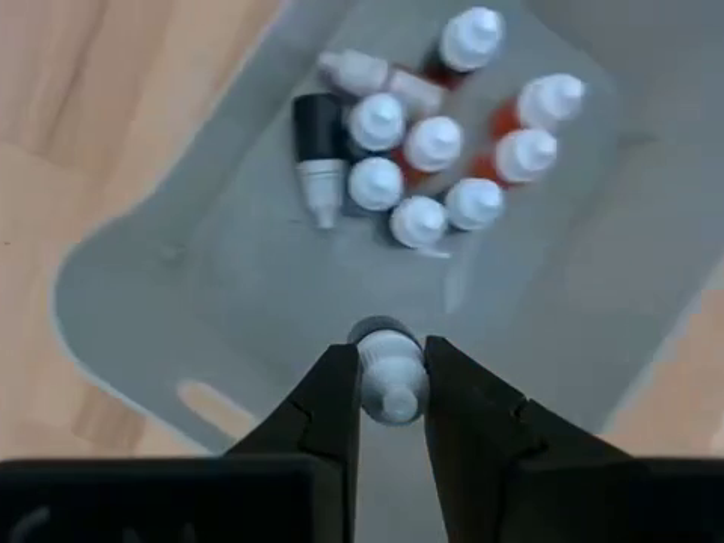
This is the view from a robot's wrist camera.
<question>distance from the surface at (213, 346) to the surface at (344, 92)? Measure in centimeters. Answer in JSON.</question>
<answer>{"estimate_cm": 11.1}</answer>
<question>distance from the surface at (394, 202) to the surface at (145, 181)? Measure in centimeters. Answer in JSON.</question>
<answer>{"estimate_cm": 9.8}</answer>
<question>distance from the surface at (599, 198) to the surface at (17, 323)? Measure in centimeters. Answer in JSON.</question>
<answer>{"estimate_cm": 24.1}</answer>
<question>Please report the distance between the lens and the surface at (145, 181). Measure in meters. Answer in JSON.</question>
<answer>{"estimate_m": 0.187}</answer>
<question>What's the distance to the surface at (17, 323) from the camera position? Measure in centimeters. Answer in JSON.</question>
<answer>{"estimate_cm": 18.3}</answer>
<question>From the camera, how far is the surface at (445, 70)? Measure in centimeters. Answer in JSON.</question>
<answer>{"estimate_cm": 19.6}</answer>
